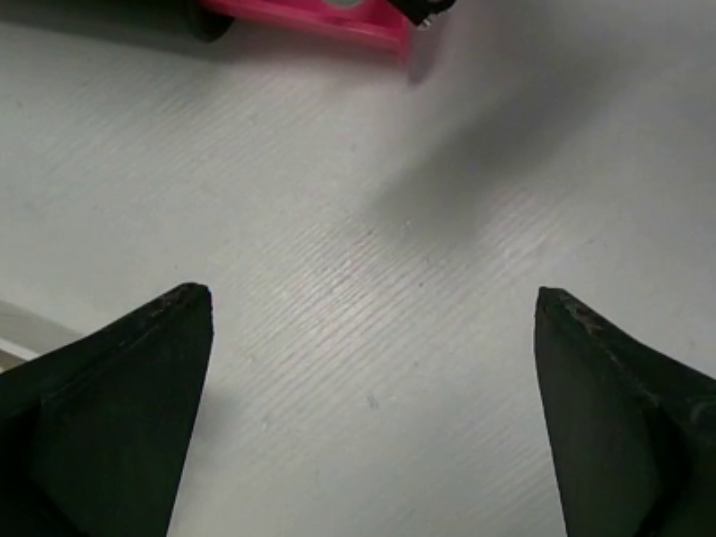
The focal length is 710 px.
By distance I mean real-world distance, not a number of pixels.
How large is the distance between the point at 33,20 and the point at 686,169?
0.348 m

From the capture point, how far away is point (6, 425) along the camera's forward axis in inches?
3.12

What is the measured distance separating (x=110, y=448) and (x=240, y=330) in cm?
23.3

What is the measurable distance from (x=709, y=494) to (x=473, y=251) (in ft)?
0.867

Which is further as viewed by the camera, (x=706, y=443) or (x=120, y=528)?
(x=120, y=528)

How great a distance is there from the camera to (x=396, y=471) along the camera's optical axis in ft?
1.033

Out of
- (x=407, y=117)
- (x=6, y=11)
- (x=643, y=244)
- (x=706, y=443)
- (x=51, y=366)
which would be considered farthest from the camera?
(x=6, y=11)

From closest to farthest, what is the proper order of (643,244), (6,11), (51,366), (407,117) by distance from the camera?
(51,366), (643,244), (407,117), (6,11)

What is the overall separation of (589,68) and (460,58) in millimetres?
64

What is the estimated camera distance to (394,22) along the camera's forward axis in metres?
0.331

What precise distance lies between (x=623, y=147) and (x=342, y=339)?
160mm

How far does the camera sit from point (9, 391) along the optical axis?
0.092 m

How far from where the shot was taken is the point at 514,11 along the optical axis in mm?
344

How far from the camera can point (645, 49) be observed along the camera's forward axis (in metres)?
0.331

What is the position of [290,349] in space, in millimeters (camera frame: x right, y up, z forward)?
(-31, -37, 331)

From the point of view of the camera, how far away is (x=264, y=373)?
1.085ft

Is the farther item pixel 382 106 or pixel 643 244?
pixel 382 106

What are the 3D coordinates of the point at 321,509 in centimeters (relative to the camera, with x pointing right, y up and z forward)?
(-1.6, -10.5, 31.7)

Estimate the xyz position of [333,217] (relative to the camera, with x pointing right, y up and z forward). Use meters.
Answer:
(-0.011, 0.025, 0.339)

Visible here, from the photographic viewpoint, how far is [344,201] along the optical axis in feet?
1.114

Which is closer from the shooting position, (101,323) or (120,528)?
(120,528)

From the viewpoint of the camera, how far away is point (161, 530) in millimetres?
126

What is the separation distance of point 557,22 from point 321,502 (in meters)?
0.255
